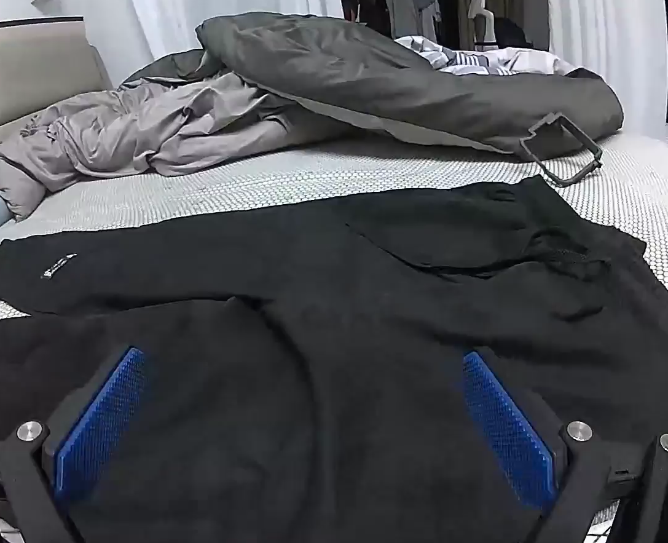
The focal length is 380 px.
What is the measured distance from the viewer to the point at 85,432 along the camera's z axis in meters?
0.068

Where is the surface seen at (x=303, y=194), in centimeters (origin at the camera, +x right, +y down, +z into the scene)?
(-4.7, -12.3, 59.7)

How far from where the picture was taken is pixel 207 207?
620 millimetres

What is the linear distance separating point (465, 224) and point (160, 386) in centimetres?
31.3

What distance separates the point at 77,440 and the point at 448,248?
0.335m

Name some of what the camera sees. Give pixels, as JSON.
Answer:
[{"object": "pants", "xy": [348, 313]}]

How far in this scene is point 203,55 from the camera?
1051 millimetres

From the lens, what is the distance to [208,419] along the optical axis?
204mm

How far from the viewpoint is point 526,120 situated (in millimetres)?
571

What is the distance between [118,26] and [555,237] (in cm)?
237.9

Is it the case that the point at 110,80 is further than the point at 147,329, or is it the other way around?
the point at 110,80

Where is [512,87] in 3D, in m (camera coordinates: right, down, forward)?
(0.335, -0.325, 0.585)

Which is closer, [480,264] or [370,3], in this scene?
[480,264]

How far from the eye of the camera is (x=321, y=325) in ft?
0.753

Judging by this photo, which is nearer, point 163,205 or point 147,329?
point 147,329

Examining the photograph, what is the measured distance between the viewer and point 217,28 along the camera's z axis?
93.5 centimetres

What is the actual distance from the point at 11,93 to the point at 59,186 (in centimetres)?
85.5

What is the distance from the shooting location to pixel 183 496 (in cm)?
16.4
